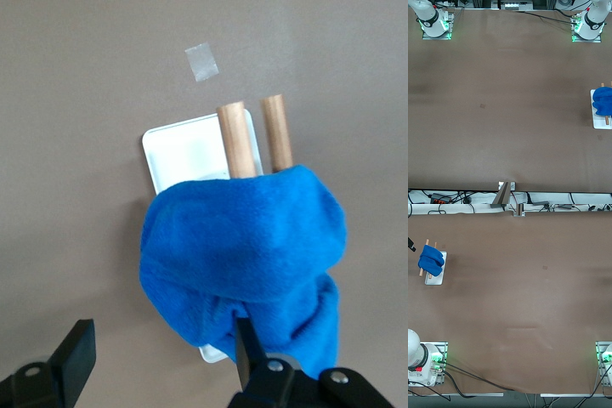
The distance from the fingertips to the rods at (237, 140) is 4.2 inches.
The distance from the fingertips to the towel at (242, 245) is 2.5 inches.
